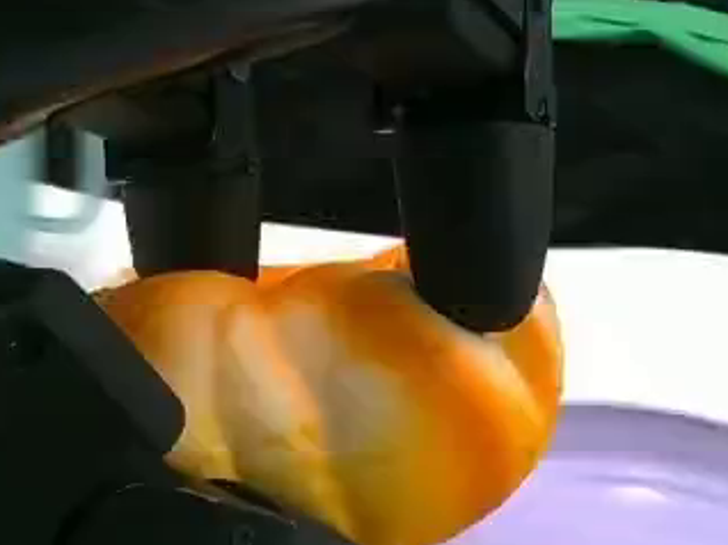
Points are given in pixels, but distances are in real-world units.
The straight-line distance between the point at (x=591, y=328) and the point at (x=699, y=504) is 5.7 inches.
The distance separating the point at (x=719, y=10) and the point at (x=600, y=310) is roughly 26.8 inches.
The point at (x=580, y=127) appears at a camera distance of 28.8 inches.
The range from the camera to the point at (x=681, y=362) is 15.8 inches.
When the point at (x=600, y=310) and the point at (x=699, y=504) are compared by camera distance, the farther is the point at (x=600, y=310).
